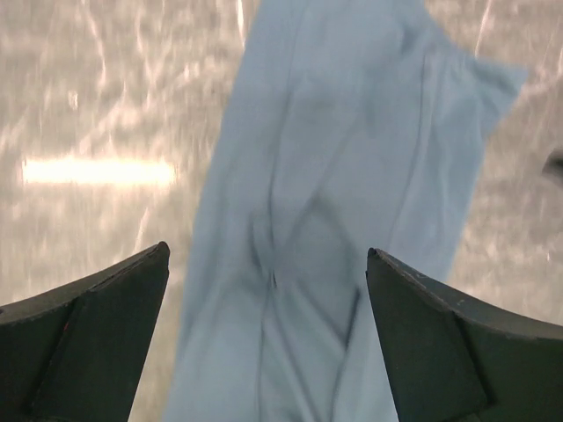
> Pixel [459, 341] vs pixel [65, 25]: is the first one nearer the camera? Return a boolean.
True
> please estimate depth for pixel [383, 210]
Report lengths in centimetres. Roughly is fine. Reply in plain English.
About 35 cm from the camera.
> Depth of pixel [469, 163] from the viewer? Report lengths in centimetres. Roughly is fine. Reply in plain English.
The camera is 38 cm from pixel [469, 163].
